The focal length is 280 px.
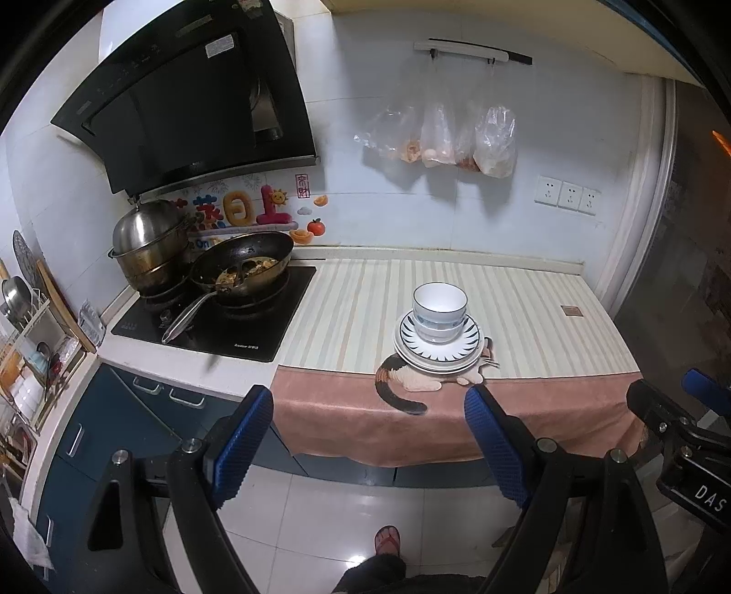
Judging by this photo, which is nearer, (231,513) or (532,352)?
(532,352)

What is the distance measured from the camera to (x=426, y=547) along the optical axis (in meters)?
0.84

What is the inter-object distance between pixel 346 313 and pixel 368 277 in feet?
0.60

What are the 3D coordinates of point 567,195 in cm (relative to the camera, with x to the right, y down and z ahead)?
(66.0, -38.5, 73.9)

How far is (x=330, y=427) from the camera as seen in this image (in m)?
0.55

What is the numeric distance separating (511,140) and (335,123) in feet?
1.67

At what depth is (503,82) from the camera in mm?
545

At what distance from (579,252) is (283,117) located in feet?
3.66

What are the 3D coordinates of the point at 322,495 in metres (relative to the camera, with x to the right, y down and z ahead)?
(-0.227, 0.837, 1.050)

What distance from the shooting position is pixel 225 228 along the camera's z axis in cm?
100.5

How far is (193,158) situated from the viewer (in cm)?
60.8

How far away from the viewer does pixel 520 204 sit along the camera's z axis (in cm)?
80.2

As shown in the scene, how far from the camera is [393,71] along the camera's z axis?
1.934 feet

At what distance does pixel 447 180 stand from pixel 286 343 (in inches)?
26.48

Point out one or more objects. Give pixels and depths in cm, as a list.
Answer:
- striped cloth (525, 315): 76.1 cm

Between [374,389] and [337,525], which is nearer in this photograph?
[374,389]

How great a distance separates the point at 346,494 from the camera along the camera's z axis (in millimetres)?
1057
